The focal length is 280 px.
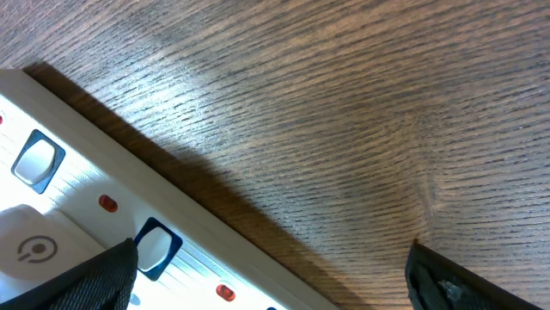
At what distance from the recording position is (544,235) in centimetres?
8.4

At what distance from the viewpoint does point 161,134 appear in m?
0.109

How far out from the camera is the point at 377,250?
0.101 metres

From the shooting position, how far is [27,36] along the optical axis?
0.363 ft

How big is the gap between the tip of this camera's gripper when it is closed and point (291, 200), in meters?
0.021

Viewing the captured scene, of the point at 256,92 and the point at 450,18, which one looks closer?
the point at 450,18

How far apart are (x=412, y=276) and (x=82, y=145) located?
122 mm

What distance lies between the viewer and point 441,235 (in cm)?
9.2

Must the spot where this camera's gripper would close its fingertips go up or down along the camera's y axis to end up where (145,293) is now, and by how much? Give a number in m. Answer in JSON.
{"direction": "down", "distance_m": 0.018}

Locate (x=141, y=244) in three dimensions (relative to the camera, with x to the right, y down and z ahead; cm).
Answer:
(-4.7, 3.3, 10.0)

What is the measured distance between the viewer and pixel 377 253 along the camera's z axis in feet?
0.332

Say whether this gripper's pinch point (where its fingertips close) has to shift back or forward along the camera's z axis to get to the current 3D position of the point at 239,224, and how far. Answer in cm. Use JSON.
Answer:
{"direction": "forward", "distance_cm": 1.9}

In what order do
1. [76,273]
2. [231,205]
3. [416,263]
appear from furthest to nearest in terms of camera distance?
[231,205], [416,263], [76,273]

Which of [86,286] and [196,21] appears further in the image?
[196,21]

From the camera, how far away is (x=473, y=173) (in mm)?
83

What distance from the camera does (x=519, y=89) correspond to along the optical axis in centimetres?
7.3

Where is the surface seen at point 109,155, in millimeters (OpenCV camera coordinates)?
(-60, 0, 102)

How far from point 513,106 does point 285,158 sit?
2.61 inches

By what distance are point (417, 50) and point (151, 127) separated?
0.311 feet

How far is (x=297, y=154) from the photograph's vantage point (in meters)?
0.096

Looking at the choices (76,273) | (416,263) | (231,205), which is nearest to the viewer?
(76,273)

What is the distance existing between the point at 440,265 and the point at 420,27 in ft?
0.213

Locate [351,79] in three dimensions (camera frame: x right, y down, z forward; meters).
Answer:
(0.023, -0.022, 0.083)

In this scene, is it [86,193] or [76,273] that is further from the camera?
[86,193]

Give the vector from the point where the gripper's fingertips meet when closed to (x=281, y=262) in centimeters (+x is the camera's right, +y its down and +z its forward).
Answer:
(0.4, 0.9, 1.9)

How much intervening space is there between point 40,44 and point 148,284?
103 millimetres

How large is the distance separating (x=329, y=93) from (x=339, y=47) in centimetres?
1.3
